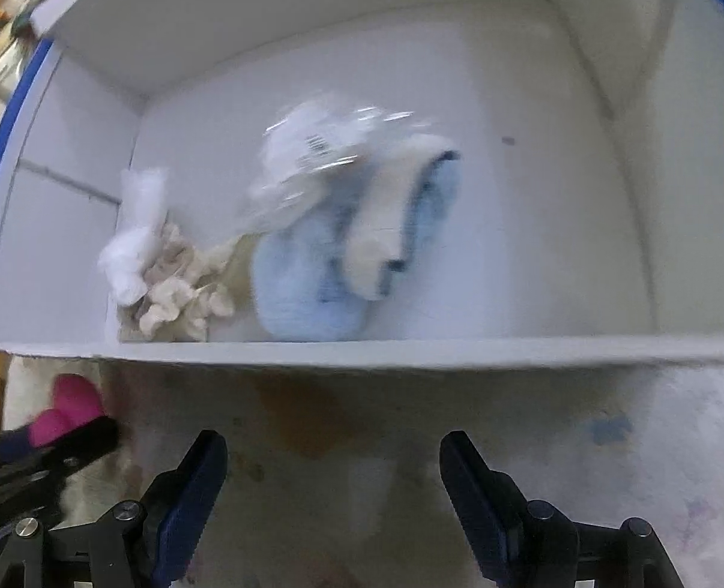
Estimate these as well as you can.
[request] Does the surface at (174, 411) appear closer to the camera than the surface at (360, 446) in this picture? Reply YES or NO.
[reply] NO
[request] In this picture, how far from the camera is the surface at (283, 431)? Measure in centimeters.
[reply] 14.8 cm
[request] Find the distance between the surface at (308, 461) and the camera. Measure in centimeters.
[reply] 14.1 cm
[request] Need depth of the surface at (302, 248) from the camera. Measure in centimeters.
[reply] 11.0 cm
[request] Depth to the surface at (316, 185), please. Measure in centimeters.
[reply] 10.8 cm
